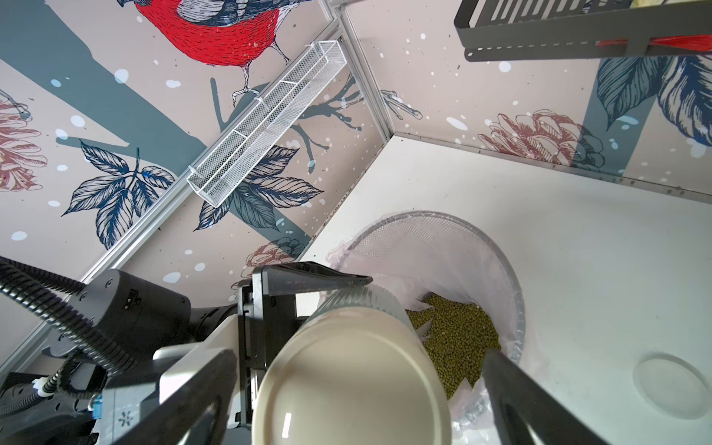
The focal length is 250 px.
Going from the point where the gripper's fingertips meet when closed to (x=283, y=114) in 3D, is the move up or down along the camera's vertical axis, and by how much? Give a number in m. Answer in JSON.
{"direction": "up", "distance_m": 0.284}

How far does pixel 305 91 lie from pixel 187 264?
0.50m

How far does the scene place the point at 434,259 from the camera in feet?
1.33

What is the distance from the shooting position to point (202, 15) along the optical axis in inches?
19.52

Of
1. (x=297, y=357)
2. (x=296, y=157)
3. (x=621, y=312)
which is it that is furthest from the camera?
(x=296, y=157)

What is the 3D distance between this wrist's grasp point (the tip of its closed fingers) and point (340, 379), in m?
0.01

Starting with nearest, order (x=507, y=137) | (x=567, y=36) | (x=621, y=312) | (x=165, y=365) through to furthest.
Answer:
(x=165, y=365) < (x=567, y=36) < (x=621, y=312) < (x=507, y=137)

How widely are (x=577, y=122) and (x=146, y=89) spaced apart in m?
0.86

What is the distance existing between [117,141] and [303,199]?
1.450ft

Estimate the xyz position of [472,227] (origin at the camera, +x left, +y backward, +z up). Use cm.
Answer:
(-14.1, -30.5, -0.9)

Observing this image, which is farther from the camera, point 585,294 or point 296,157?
point 296,157

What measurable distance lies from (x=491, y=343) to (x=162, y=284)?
73.5cm

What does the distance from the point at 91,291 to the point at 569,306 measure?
25.04 inches

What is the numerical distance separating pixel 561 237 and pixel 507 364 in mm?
550

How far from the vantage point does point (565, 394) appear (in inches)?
15.27

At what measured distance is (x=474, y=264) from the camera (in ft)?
1.14

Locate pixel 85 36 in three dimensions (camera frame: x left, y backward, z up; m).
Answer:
(0.448, -0.409, 0.281)

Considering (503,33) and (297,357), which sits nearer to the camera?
(297,357)

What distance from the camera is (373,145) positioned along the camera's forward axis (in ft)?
3.06

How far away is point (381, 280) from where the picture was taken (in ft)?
1.34

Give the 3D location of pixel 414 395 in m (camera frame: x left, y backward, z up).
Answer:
(-0.022, -0.097, -0.064)

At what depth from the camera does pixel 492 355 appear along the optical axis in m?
0.09

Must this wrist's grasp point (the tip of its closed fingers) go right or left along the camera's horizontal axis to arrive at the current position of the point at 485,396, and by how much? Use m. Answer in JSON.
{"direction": "right", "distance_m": 0.112}

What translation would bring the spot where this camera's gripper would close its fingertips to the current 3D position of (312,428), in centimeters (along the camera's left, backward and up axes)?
(1.8, -0.2, -2.5)

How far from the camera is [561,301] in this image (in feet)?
1.47

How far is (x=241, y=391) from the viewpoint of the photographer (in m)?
0.18
